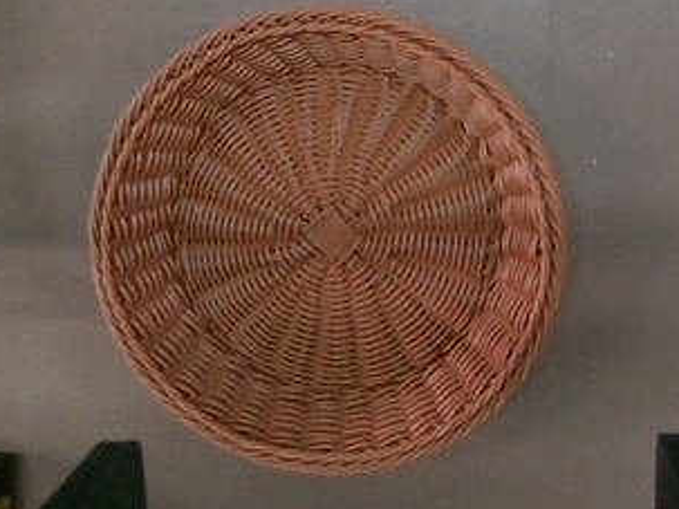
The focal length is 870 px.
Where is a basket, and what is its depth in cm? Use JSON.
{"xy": [330, 229], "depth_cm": 57.7}
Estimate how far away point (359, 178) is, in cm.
57.4
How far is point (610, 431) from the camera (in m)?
0.599
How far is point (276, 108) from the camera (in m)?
0.573
